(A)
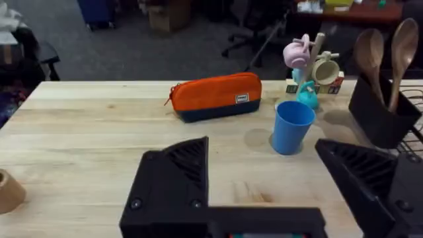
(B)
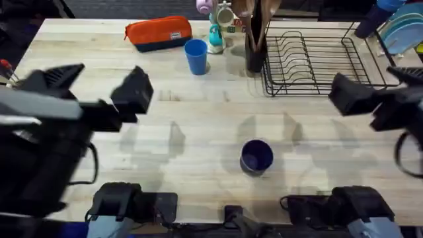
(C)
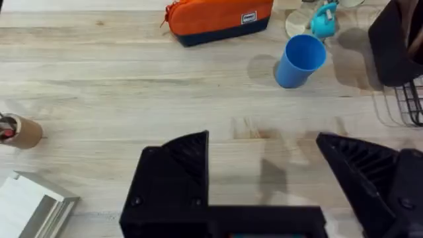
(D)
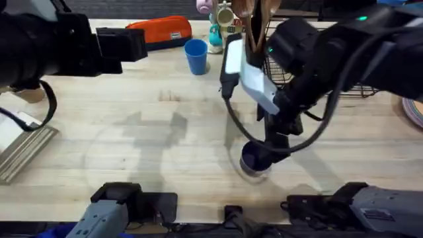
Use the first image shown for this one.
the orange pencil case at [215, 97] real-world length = 9 inches
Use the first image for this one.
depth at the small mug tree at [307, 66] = 22 inches
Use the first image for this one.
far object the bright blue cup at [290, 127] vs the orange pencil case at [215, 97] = the orange pencil case
